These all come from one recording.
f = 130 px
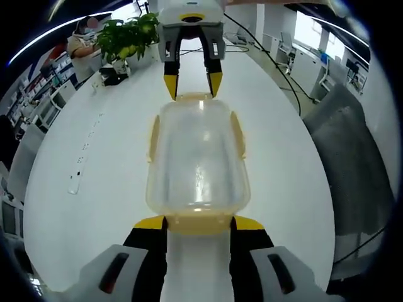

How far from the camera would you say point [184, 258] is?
150 mm.
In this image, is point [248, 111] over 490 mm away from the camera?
No.
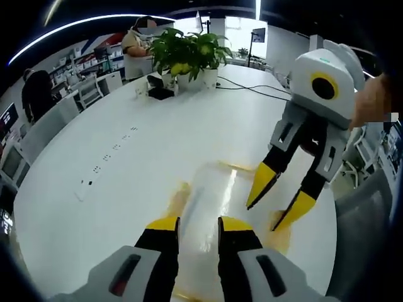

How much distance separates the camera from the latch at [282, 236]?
163 mm.
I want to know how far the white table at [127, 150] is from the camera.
304 mm.
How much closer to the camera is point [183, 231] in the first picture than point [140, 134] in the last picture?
240 mm.
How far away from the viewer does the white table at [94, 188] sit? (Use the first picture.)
209 mm.
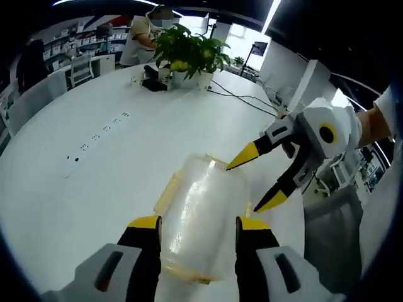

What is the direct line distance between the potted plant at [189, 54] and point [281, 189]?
570 mm.
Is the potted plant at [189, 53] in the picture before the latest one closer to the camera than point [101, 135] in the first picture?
No.
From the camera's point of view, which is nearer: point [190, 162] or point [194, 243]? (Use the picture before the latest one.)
Point [194, 243].
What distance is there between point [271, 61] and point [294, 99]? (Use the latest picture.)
1624 mm.
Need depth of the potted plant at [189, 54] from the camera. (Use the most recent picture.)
433 mm.
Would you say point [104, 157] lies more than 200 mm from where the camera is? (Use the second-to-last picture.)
Yes.
